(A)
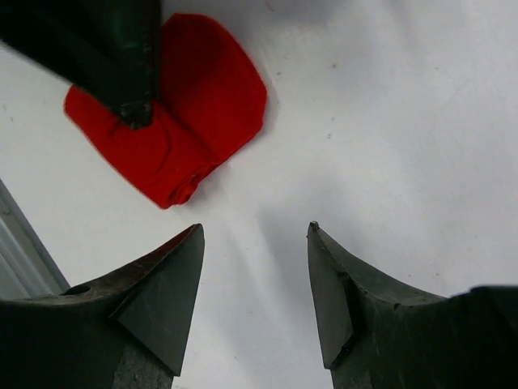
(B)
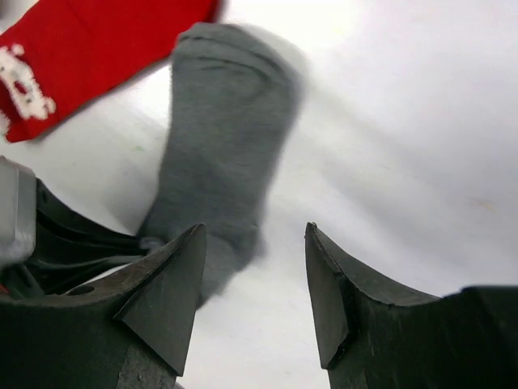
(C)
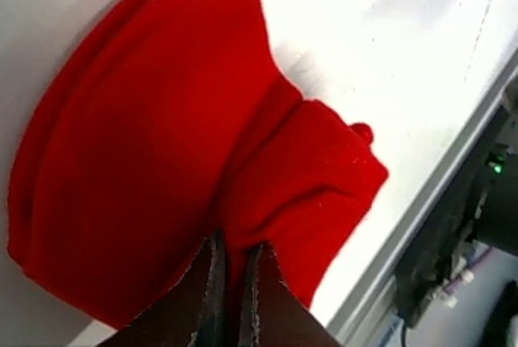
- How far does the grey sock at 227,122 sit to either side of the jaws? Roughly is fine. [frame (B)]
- It comes to 0.02 meters to the left.
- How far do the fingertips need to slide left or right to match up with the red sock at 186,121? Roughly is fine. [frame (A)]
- About 0.04 meters to the left.
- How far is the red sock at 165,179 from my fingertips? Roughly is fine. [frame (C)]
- 0.03 meters away.
